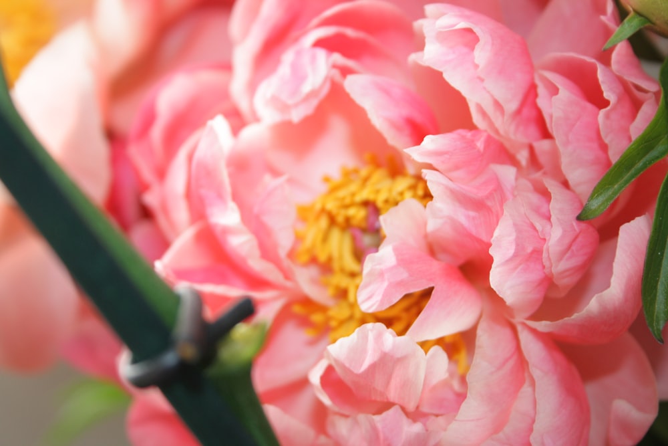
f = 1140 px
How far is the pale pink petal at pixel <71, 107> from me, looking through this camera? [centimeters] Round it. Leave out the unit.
31
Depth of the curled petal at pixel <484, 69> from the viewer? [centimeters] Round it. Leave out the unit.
24
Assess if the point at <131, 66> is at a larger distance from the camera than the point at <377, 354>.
Yep.
